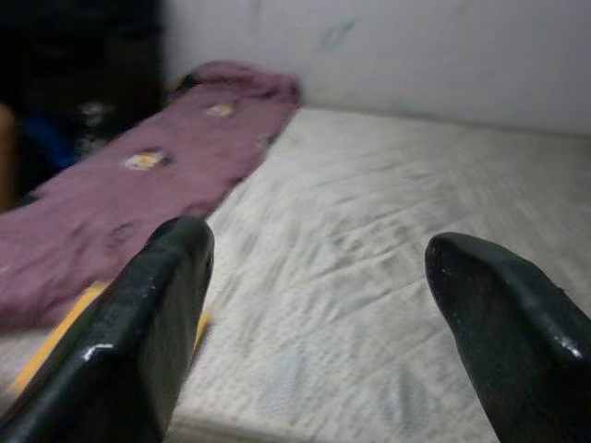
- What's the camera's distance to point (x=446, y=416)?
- 0.442 meters
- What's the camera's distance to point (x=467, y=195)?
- 0.924 meters
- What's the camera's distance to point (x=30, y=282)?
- 0.516 meters
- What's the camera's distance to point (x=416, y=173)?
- 1.006 meters
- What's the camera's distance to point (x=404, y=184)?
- 0.953 meters
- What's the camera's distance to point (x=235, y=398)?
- 0.448 meters
